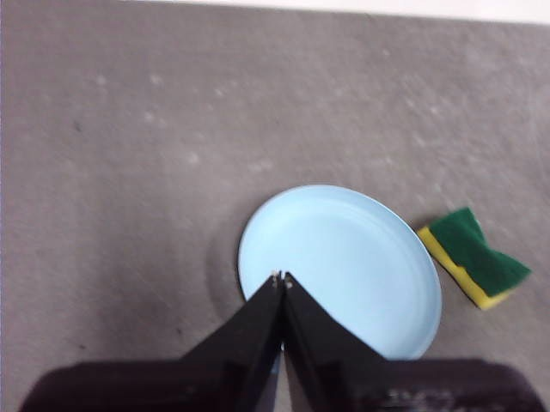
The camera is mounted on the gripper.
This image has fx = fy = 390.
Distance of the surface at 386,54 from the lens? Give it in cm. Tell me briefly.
Measured from the camera, the surface at 386,54 is 68.8 cm away.
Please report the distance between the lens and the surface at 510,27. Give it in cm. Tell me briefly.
The distance between the lens and the surface at 510,27 is 88.7 cm.
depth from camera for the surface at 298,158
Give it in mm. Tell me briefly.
The surface at 298,158 appears at a camera distance of 490 mm.
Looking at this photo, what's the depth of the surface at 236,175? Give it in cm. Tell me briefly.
The range from the camera to the surface at 236,175 is 45.1 cm.
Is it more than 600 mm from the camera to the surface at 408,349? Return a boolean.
False
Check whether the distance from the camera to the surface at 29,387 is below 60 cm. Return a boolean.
True
